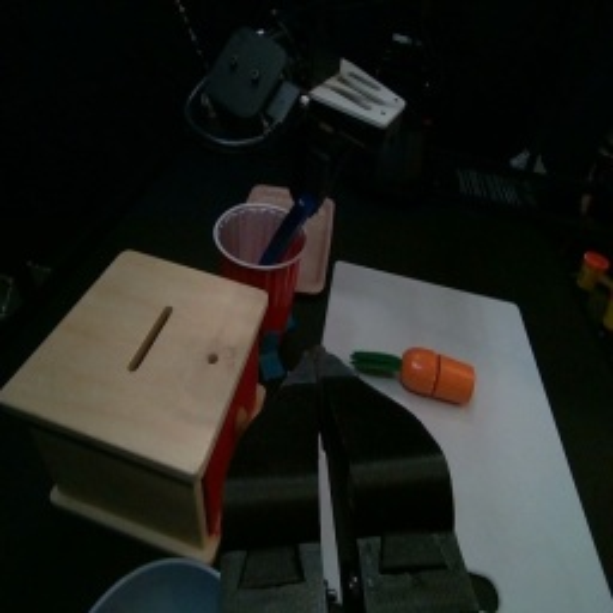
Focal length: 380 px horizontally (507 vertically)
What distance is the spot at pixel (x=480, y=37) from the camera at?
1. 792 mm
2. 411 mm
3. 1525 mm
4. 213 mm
1
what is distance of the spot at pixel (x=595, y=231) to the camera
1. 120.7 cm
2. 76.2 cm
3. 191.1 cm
2
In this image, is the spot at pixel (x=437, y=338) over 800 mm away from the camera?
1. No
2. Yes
1
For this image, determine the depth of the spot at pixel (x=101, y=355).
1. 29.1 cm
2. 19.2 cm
1
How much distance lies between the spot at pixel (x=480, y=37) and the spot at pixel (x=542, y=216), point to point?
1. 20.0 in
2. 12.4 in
2
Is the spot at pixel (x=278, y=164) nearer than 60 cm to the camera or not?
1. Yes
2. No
2
